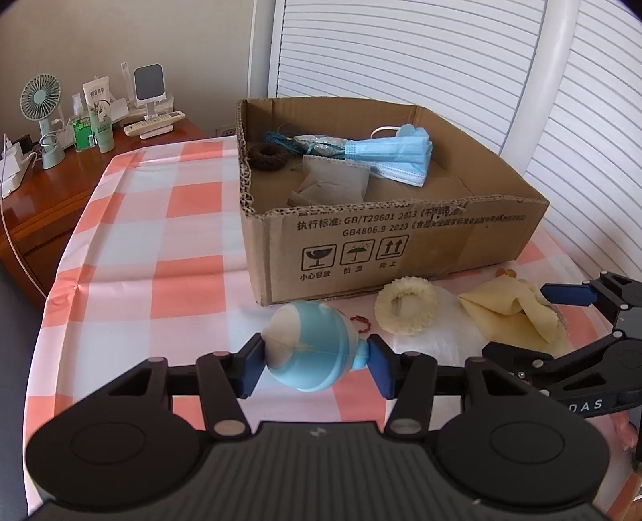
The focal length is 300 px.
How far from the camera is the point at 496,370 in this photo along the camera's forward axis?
0.077 meters

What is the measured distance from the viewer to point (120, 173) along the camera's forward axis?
11.46 inches

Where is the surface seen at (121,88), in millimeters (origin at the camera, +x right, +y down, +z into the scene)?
(-519, -476, 559)

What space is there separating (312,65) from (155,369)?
808 millimetres

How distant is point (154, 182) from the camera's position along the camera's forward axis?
0.929ft

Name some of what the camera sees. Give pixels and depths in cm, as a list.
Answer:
- blue toy (311,349): 11.5 cm
- cardboard box (401,249): 18.4 cm

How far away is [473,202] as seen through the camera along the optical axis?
6.65 inches

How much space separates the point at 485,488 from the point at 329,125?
38.3cm

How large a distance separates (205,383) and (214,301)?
0.121m

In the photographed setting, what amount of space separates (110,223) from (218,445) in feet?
0.856

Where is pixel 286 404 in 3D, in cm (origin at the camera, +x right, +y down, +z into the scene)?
(-1.7, 7.5, 15.3)

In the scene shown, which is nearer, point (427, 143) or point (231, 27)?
point (427, 143)

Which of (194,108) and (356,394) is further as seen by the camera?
(194,108)

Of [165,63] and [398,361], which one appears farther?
[165,63]

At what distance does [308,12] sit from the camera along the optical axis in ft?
1.862

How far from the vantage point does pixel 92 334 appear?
157 millimetres

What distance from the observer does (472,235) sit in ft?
0.639

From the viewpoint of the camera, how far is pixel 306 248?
0.528 feet
